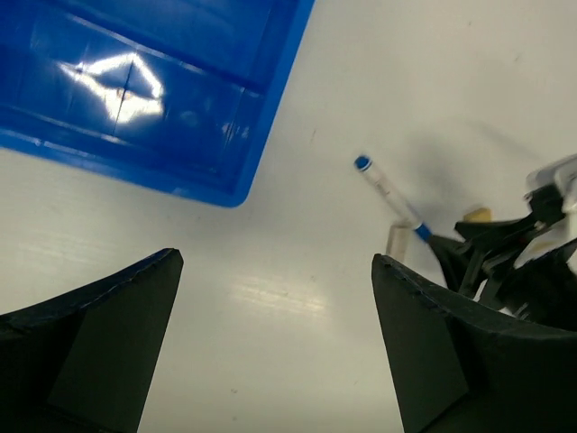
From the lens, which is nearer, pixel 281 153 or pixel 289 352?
pixel 281 153

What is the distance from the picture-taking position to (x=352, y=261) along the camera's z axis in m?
0.41

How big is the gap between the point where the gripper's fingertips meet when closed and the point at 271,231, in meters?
0.21

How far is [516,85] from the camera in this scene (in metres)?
0.41

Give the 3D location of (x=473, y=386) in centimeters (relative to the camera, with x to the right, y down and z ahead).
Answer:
(3.5, 3.2, 6.7)

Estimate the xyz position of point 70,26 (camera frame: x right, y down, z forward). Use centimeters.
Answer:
(-15.9, -14.1, 25.6)

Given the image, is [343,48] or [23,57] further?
[343,48]

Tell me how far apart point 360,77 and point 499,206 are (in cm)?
26.3

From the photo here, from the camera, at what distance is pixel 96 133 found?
0.28 m

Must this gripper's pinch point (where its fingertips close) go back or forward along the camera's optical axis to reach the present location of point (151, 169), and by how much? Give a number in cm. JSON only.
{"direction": "forward", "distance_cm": 8.5}

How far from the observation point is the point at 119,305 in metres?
0.10

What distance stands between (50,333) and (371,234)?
0.36 meters

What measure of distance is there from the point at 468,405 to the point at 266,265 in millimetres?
307

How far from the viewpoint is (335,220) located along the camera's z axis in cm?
38.3

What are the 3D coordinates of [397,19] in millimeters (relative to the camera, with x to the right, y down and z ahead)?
(105, -195, 341)

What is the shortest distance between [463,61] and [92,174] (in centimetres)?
38.7

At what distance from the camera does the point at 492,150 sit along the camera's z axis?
0.43m

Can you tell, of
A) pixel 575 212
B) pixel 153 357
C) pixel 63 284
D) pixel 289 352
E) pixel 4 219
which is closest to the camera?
pixel 153 357

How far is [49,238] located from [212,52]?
0.680 feet

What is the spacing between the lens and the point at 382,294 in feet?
0.43

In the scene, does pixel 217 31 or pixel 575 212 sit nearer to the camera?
pixel 575 212

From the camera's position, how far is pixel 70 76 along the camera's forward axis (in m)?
0.27

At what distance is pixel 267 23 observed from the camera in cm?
29.5

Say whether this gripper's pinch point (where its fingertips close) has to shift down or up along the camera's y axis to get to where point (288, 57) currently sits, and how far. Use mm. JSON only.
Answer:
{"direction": "up", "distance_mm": 125}

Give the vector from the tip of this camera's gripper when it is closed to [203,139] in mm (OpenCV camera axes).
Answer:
(-68, -87, 159)

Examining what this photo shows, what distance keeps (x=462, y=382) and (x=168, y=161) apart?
28.0 cm

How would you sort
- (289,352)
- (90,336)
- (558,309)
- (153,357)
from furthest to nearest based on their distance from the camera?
(289,352)
(558,309)
(153,357)
(90,336)
